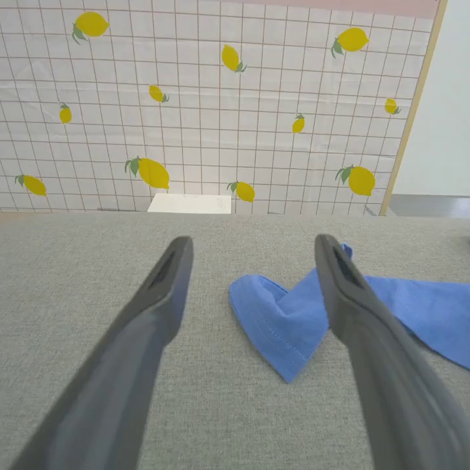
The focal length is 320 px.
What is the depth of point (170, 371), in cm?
21.6
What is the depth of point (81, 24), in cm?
72.4
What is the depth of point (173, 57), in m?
0.77
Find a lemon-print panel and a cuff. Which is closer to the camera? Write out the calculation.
Lemon-print panel: pixel (184, 97), depth: about 81.5 cm
Cuff: pixel (281, 326), depth: about 22.7 cm
Depths: 22.7 < 81.5
Closer: cuff
